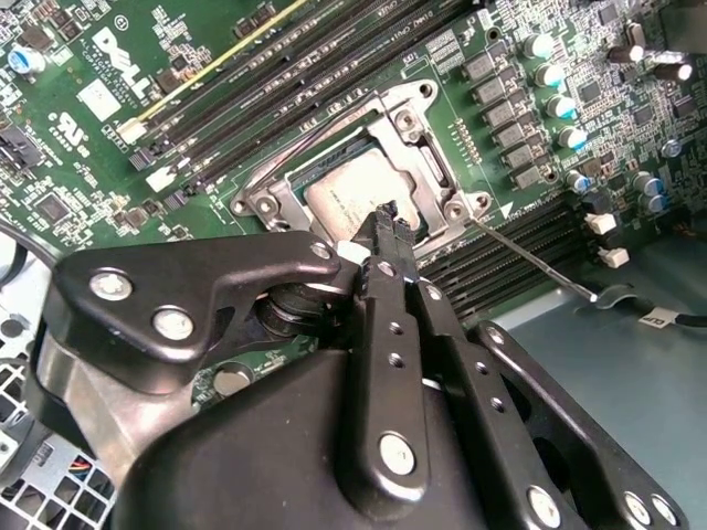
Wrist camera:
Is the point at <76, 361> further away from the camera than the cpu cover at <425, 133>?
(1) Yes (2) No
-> 2
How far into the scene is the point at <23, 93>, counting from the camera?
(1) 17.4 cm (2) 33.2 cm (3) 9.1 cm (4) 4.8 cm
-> 1
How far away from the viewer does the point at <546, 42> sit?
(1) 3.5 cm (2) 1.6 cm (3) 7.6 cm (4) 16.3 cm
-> 4
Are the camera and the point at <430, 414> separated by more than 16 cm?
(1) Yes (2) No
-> 2
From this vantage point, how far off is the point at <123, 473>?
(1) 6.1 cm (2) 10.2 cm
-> 1
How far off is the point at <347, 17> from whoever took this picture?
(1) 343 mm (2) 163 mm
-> 2
